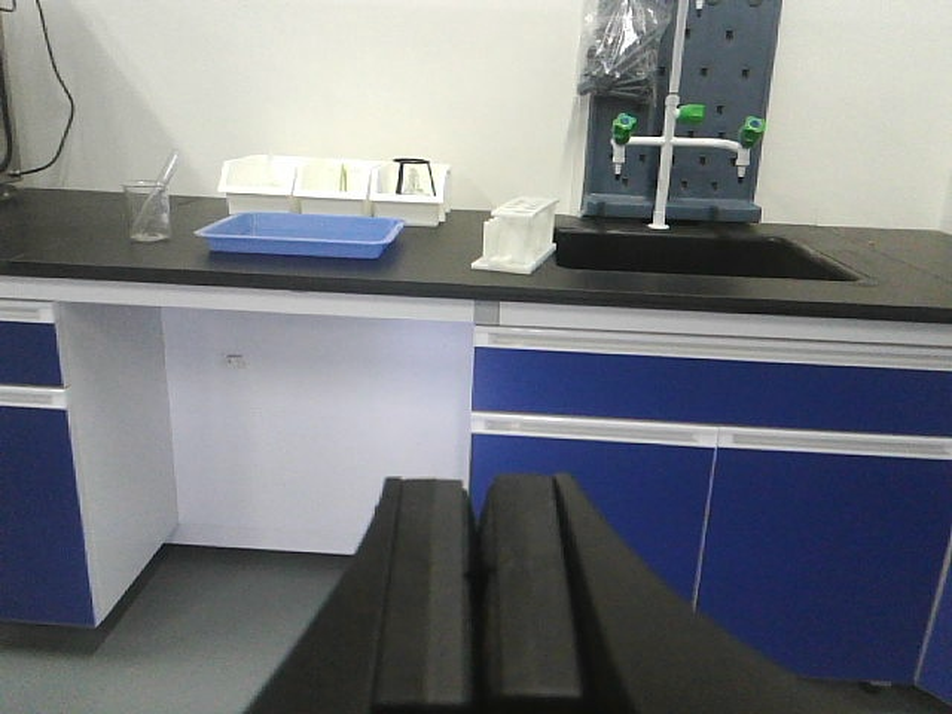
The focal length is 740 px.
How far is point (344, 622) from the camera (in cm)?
7.8
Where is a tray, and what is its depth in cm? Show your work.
Location: (275, 241)
Endpoints: (198, 230), (394, 238)
Apparent span = √((394 − 198)² + (238 − 230)²) = 196 px
True span ≈ 33.0 cm
Depth = focal length × true span / apparent span = 740 × 33.0 / 196 = 124.6 cm
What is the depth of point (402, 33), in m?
1.683
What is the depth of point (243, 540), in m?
1.691
